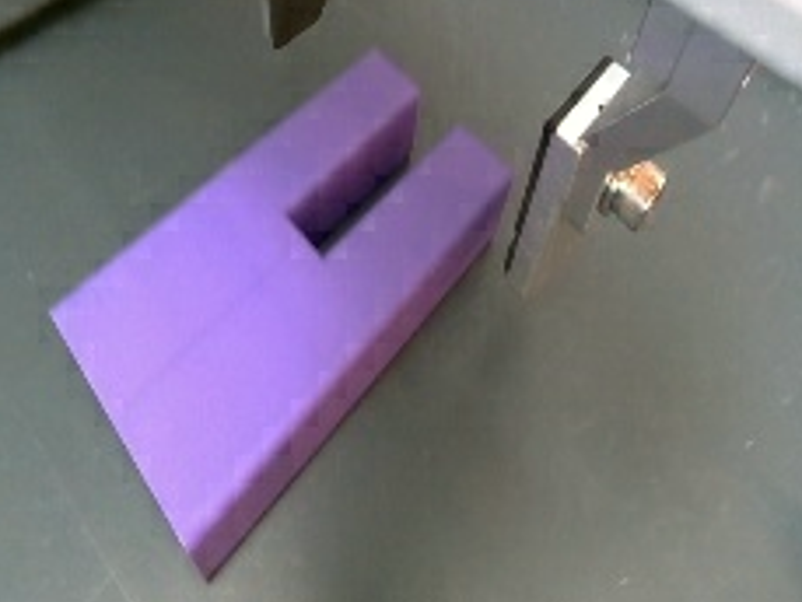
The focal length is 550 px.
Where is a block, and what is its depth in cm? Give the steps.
Pixel: (225, 344)
Edge pixels: (130, 445), (415, 123)
Size in pixels = √((415 − 130)² + (445 − 123)²) = 430 px
Physical size ≈ 9.9 cm
Distance from the camera = focal length × physical size ÷ size in pixels = 550 × 9.9 ÷ 430 = 12.7 cm
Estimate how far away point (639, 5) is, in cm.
21.7
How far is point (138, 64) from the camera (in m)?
0.184
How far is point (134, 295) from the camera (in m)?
0.120
